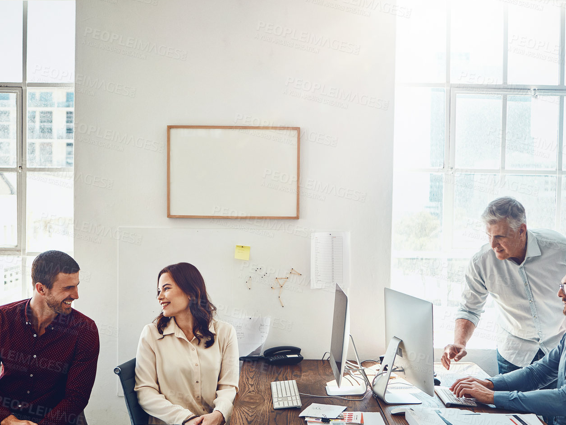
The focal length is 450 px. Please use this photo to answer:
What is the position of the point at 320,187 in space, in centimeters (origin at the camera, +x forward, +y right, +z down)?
(288, 24, -15)

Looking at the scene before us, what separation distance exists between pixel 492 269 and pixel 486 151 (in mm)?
898

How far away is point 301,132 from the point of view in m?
2.88

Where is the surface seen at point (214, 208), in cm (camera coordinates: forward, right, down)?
(282, -43, -2)

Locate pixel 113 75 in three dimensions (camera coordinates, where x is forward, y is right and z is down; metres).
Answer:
(2.83, -1.06, -0.85)

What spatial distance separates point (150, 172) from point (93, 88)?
631mm

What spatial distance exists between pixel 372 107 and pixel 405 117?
13.8 inches

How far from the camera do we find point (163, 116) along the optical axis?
2841mm

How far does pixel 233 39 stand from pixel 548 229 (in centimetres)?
226

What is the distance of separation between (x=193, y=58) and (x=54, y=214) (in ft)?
4.53

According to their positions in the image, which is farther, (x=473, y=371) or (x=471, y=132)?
(x=471, y=132)

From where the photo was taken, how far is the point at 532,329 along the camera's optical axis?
2.59m

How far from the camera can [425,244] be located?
10.2 feet

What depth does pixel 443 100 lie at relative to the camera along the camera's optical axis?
10.3 ft

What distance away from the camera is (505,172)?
3.12 metres

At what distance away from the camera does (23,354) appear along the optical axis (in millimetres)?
2101

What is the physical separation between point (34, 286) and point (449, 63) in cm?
288

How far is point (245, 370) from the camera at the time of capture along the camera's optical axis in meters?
2.52

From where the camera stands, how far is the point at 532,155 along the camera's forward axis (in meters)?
3.15
